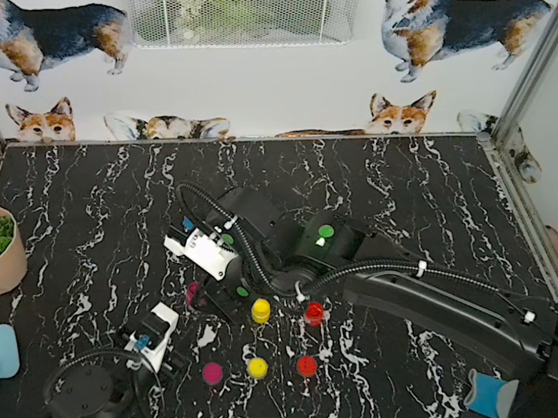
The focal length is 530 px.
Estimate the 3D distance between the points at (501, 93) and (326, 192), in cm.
46.3
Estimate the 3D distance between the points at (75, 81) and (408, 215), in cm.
76.2
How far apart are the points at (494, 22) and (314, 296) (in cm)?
82.5
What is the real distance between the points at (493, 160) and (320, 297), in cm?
87.6
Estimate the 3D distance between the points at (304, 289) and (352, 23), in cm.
61.2
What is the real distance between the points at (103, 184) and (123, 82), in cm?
22.7
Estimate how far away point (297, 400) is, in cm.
86.4
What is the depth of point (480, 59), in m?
1.130
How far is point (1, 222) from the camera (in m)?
0.954
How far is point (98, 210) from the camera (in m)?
1.120
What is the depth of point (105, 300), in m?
0.979
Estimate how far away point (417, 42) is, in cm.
110.0
